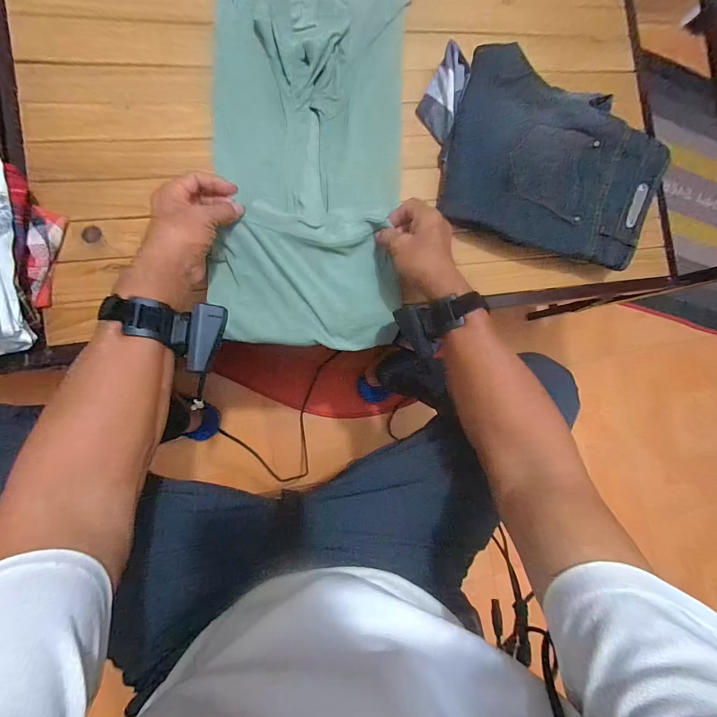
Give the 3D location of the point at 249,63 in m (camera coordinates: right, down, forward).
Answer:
(-0.142, -0.386, 0.448)

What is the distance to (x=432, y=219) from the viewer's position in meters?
0.398

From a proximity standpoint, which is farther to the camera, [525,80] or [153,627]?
[525,80]

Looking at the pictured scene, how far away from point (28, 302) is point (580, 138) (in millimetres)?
744

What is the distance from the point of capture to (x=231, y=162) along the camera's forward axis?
438 mm

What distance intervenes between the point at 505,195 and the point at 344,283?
259 millimetres

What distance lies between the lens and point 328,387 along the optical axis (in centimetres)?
82.2

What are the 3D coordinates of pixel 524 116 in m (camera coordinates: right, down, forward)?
(0.234, -0.342, 0.482)

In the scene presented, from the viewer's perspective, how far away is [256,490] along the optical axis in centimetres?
77.7

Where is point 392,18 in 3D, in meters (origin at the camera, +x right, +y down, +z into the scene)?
(0.049, -0.493, 0.495)

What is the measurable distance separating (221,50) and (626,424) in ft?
4.211

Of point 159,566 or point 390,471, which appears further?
point 390,471

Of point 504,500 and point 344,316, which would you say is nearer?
point 504,500

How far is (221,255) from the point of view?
16.66 inches

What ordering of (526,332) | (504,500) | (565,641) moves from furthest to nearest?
(526,332), (504,500), (565,641)

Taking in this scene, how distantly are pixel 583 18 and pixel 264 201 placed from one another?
63.2 centimetres

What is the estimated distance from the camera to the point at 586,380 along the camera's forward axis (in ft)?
3.380

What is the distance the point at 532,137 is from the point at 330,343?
16.14 inches

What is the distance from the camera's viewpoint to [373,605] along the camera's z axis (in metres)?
0.302

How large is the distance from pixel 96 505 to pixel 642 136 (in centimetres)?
78.7

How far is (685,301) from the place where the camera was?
130.0cm

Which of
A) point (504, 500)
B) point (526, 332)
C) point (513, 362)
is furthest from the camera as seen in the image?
point (526, 332)

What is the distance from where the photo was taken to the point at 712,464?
1033 millimetres
